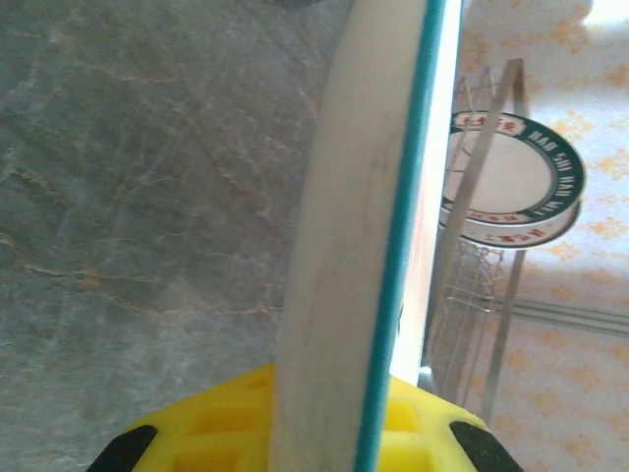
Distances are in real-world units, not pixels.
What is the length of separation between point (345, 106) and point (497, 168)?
0.415m

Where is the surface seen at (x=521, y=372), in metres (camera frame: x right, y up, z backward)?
(0.462, -0.295, -0.836)

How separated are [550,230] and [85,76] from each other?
0.396 metres

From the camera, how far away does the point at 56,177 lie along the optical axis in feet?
0.544

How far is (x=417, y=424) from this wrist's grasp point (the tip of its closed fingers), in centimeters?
3.5

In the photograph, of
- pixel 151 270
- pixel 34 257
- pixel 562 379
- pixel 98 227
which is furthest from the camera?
pixel 562 379

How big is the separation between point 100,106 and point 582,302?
96.7 centimetres

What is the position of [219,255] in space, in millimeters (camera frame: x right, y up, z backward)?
(-57, -12, -245)

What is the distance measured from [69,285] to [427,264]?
0.178m

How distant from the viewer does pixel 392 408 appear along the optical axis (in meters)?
0.068

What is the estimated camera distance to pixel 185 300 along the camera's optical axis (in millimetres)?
226

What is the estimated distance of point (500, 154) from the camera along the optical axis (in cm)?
42.7

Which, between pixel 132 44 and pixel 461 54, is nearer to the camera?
pixel 132 44

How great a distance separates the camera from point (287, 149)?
290 mm

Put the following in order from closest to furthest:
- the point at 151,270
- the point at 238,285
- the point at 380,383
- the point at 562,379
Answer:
1. the point at 380,383
2. the point at 151,270
3. the point at 238,285
4. the point at 562,379

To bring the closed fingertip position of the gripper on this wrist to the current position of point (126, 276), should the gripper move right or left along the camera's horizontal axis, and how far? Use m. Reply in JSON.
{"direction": "left", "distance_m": 0.094}

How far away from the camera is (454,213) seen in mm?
307

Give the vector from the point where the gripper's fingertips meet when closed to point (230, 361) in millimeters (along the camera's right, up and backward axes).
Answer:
(-55, -49, -166)

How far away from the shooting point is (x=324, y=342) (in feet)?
0.163

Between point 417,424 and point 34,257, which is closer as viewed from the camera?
point 417,424

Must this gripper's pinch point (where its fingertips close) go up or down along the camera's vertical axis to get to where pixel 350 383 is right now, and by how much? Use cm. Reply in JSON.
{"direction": "up", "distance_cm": 1.7}

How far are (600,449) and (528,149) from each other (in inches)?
24.68

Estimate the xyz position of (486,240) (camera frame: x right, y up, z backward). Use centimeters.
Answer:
(17.9, -0.4, -38.9)

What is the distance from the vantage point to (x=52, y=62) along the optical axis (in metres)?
0.161

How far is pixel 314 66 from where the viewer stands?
1.008ft

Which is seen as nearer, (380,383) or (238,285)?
(380,383)

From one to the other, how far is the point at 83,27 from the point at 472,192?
0.282 m
